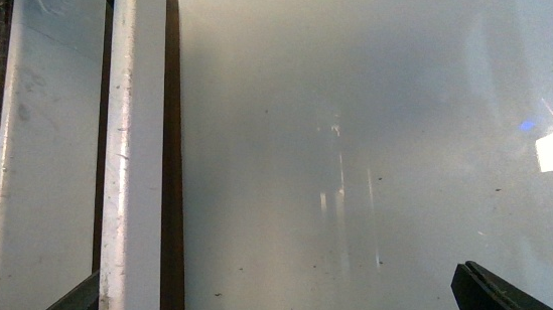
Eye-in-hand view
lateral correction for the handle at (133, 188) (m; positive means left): +0.03
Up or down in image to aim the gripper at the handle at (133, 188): up
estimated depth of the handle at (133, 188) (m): 0.09
